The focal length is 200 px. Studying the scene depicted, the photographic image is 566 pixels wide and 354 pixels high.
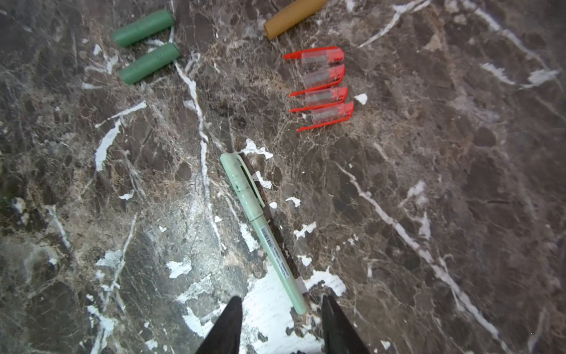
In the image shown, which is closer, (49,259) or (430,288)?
(430,288)

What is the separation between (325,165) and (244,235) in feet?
0.298

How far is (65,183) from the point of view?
0.194m

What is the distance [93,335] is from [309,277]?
0.206 metres

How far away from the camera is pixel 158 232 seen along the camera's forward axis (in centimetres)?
18.2

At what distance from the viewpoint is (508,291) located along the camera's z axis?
0.154 m

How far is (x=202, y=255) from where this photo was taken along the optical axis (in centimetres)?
17.8

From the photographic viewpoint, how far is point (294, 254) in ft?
0.559

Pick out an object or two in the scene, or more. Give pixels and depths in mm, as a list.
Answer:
- thin clip (256, 183): 177 mm

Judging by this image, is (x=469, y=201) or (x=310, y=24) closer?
(x=469, y=201)

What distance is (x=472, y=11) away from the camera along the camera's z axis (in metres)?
0.169

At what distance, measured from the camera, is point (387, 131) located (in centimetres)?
16.9

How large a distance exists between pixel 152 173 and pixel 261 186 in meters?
0.104

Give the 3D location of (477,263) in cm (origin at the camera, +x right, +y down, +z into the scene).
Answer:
(15.6, 6.4, 15.7)

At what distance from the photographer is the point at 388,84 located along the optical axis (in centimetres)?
17.2

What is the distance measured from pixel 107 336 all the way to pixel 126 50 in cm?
25.5

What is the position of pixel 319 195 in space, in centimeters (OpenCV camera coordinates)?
(3.3, 1.5, 17.1)

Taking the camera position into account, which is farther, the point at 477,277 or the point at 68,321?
the point at 68,321
